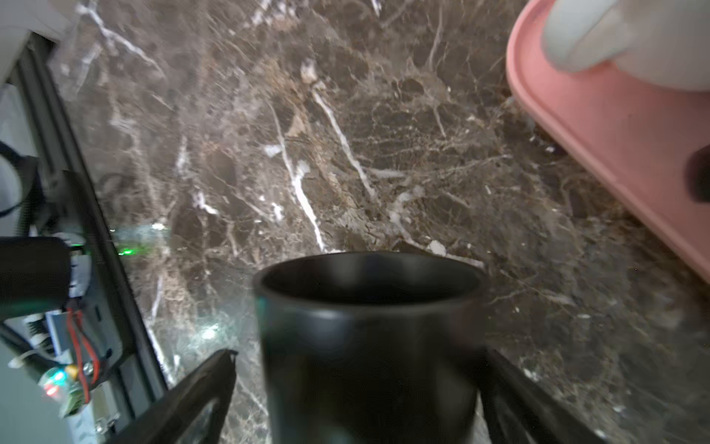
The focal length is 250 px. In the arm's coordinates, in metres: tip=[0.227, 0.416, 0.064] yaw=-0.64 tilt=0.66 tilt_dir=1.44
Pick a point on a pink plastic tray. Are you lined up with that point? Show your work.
Pink plastic tray: at (632, 128)
Going straight down, the gripper lands at: (383, 321)
Gap right in the image ≈ 0.113 m
Gap up in the image ≈ 0.088 m
Image right, in the arm's axes = (cos(yaw), sin(yaw)) = (cos(-0.64), sin(-0.64)) = (0.802, -0.597)
Image up, in the arm's axes = (-sin(yaw), cos(yaw)) = (0.597, 0.802)
Move = gap right × image right + gap up × image up = 0.113 × (0.802, -0.597) + 0.088 × (0.597, 0.802) = (0.143, 0.003) m
Goal = tip + move = (0.227, 0.416) + (0.143, 0.003) = (0.370, 0.419) m
Length of the move = √(0.143² + 0.003²) = 0.143 m
Lined up (within 0.02 m)? 0.143 ≥ 0.02, so no
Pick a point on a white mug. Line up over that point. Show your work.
White mug: at (647, 34)
Going straight down, the gripper lands at: (383, 321)
Gap right in the image ≈ 0.105 m
Gap up in the image ≈ 0.112 m
Image right, in the arm's axes = (cos(yaw), sin(yaw)) = (cos(-0.64), sin(-0.64)) = (0.802, -0.597)
Image up, in the arm's axes = (-sin(yaw), cos(yaw)) = (0.597, 0.802)
Move = gap right × image right + gap up × image up = 0.105 × (0.802, -0.597) + 0.112 × (0.597, 0.802) = (0.151, 0.027) m
Goal = tip + move = (0.227, 0.416) + (0.151, 0.027) = (0.378, 0.443) m
Length of the move = √(0.151² + 0.027²) = 0.153 m
Already lined up (within 0.02 m)? 0.153 ≥ 0.02, so no
